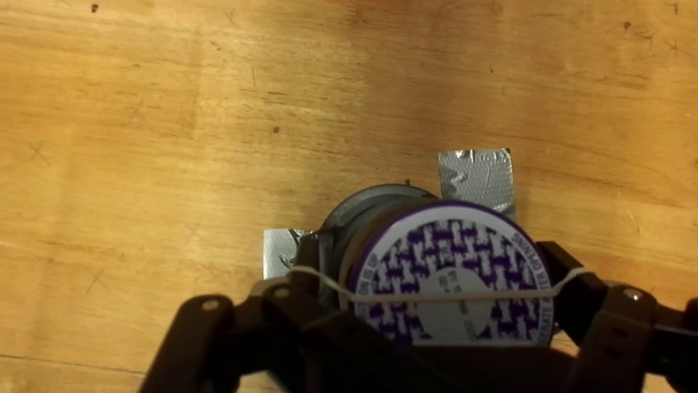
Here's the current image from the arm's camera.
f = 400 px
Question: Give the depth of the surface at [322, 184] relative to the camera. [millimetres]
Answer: roughly 263 millimetres

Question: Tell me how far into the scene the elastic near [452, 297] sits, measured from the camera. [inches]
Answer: roughly 4.8 inches

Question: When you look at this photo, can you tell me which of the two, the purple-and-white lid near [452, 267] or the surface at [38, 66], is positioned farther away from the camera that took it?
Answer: the surface at [38, 66]

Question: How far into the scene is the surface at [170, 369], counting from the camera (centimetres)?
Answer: roughly 8.5 centimetres

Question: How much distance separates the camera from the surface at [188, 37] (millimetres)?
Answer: roughly 266 millimetres

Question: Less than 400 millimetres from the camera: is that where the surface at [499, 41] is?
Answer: yes

